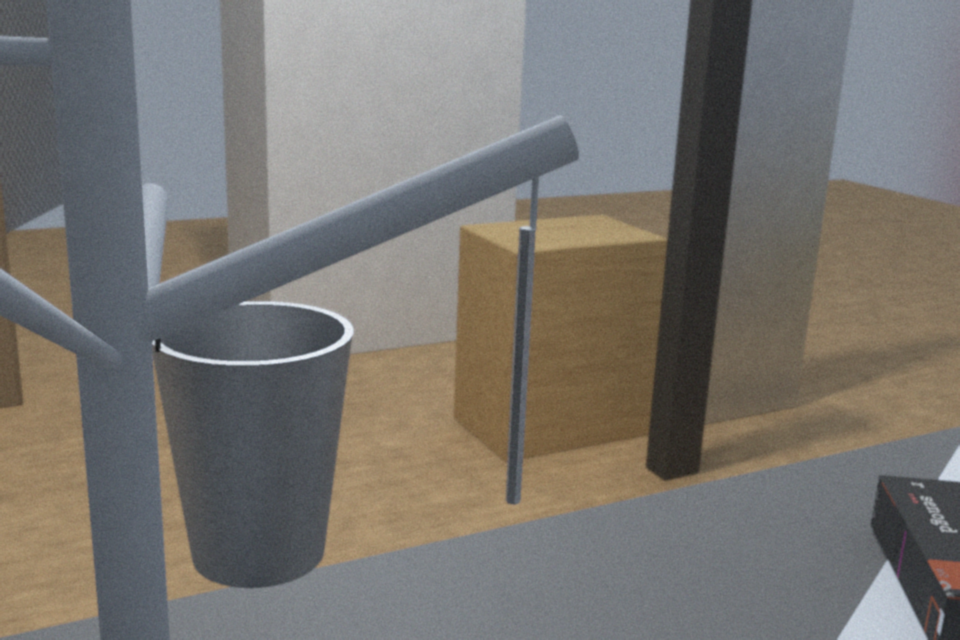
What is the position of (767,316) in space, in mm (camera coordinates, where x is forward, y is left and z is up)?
(2687, -746, 9)

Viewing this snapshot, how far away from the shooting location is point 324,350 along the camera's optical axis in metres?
0.376

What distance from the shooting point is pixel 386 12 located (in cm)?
285.0

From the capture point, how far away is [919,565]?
0.470 m

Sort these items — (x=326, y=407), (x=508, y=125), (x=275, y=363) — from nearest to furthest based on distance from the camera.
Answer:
(x=275, y=363) < (x=326, y=407) < (x=508, y=125)

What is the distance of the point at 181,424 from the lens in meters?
0.377

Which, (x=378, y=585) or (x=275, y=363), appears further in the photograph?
(x=378, y=585)

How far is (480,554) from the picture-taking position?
0.512m

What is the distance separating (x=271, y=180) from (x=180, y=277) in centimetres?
266.8

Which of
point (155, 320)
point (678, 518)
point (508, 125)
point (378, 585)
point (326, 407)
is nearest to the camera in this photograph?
point (155, 320)

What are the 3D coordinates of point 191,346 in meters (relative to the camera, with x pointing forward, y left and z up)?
(0.414, 0.115, -0.011)

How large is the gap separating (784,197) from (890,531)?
219.1cm

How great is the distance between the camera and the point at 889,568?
51.1cm

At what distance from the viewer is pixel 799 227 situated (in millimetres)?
2647

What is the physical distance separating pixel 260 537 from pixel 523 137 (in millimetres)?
209

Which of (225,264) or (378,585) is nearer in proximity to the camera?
(225,264)

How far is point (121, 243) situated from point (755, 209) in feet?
8.082

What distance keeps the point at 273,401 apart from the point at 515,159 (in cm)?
15.9

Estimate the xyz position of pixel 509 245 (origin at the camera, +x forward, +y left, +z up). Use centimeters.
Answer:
(233.5, -6.7, 16.8)

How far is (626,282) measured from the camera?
2.446 metres

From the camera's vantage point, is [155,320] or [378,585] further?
[378,585]

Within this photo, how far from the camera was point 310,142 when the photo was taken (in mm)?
2859

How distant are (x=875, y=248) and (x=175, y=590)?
149.32 inches
